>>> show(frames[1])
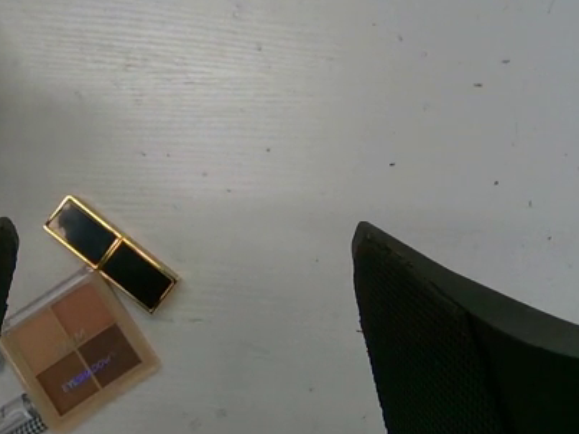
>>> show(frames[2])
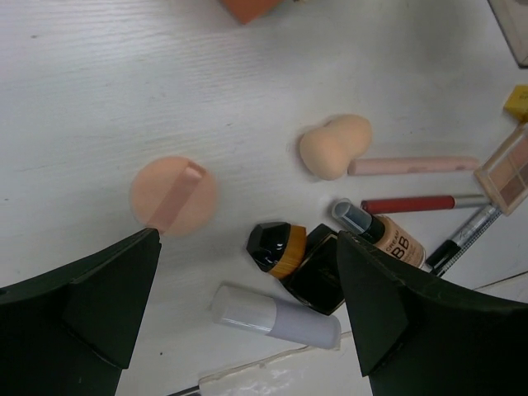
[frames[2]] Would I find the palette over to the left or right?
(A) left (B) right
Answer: B
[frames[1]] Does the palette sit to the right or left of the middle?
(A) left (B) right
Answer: A
